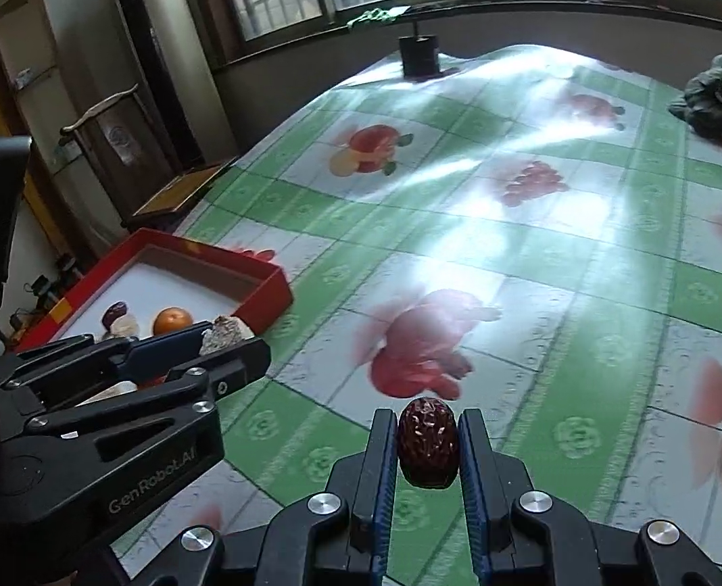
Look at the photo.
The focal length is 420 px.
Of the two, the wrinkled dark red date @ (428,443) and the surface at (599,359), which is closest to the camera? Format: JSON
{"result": "wrinkled dark red date @ (428,443)"}
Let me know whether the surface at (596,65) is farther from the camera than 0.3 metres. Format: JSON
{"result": true}
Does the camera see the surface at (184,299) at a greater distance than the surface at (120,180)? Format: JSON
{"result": false}
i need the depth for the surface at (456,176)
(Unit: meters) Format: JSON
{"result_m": 0.388}
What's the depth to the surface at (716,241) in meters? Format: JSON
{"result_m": 0.228}
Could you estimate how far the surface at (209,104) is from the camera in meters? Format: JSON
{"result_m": 1.824}
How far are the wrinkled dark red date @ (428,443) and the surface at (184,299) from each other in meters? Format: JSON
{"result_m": 0.302}
